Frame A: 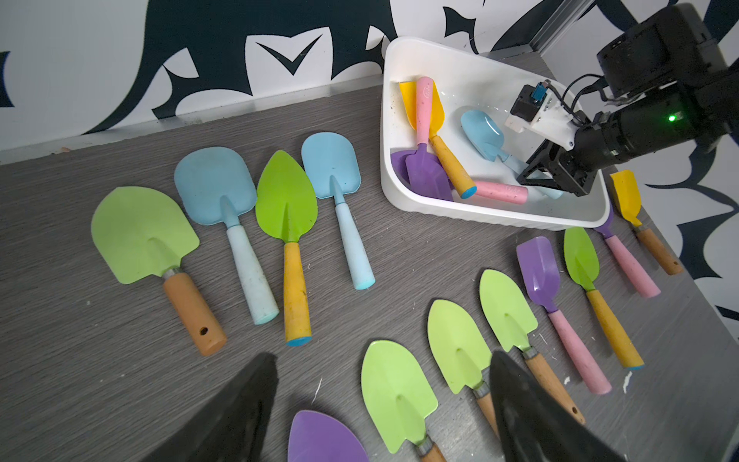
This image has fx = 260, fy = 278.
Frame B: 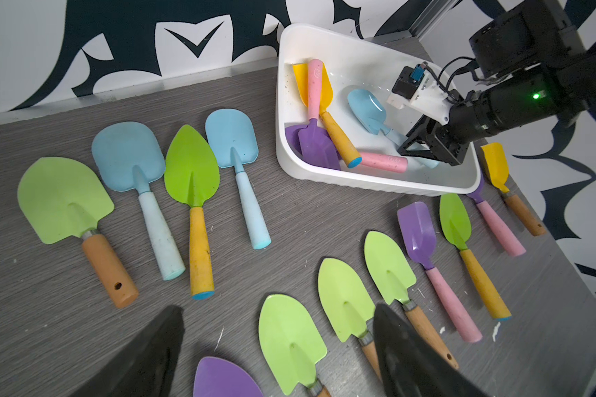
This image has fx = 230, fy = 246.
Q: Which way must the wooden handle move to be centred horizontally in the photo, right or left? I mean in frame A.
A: Right.
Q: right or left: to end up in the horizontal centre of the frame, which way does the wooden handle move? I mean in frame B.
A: Right.
